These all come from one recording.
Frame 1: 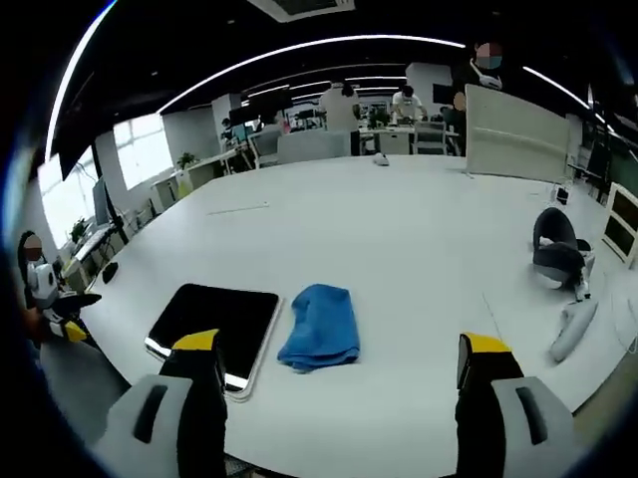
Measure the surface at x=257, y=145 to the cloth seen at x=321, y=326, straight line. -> Approximately 233.0 cm.
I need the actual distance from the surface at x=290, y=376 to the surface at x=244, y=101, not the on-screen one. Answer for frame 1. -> Best guess: 636.8 cm.
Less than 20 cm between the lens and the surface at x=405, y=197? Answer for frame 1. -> no
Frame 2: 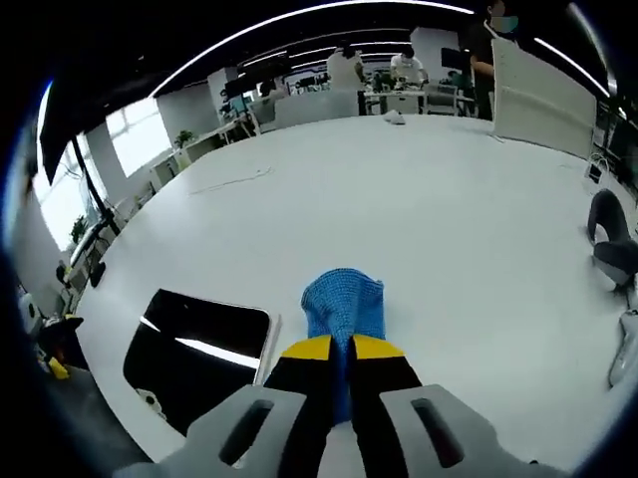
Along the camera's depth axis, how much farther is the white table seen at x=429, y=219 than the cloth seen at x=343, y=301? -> 13.8 cm farther.
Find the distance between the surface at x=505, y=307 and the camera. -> It's 14.0 cm away.
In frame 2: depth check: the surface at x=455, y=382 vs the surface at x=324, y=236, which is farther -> The surface at x=324, y=236, I'd say.
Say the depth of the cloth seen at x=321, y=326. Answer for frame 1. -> The camera is 22.1 cm from the cloth seen at x=321, y=326.
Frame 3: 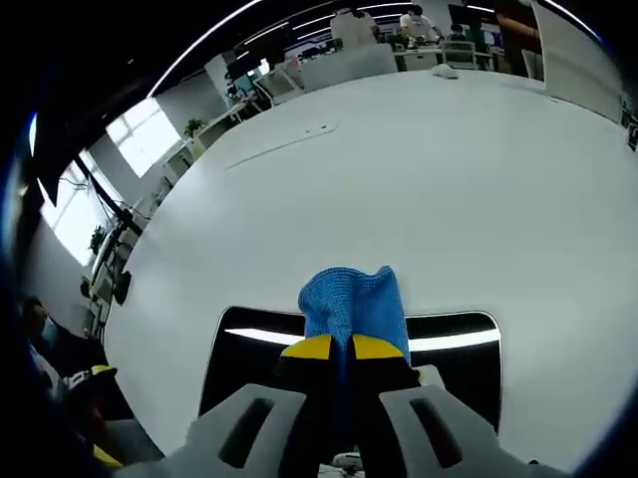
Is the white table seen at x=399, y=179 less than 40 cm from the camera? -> yes
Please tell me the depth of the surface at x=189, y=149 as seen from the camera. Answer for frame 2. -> About 295.6 cm.
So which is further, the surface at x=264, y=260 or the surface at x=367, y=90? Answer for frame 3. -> The surface at x=367, y=90 is farther.
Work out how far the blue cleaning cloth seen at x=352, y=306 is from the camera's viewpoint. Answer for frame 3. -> It's 11.6 cm away.
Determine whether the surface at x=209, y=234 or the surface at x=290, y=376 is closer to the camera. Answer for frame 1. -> Looks like the surface at x=290, y=376.
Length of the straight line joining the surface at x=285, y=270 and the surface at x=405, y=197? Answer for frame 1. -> Close to 38.1 cm.
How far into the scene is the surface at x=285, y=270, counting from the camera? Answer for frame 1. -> Looks like 34.6 cm.
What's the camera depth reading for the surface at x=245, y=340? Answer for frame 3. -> Roughly 15.4 cm.
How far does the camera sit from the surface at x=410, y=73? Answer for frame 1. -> Its depth is about 374.6 cm.
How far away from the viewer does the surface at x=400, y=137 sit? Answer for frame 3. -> It's roughly 27.7 cm from the lens.
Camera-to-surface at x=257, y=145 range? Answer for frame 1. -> That's 207.0 cm.
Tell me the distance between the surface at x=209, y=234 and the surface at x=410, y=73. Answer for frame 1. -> Somewhere around 583.6 cm.
